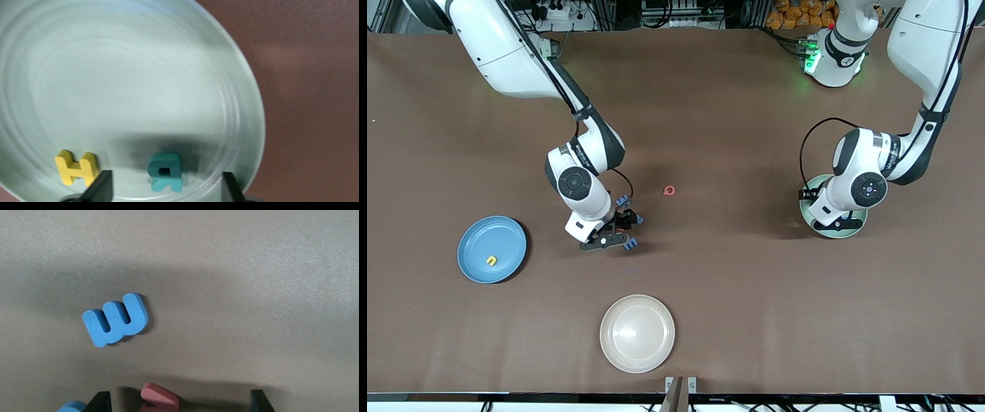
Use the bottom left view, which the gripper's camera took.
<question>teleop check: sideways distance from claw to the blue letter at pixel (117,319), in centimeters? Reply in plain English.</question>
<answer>Maybe 3.7 centimetres left.</answer>
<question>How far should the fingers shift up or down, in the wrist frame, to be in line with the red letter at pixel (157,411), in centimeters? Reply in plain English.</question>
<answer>About 0.4 centimetres down.</answer>
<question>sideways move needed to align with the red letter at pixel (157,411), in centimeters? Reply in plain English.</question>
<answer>Close to 1.4 centimetres left.</answer>
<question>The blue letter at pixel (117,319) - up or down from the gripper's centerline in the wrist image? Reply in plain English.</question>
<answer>Up.</answer>
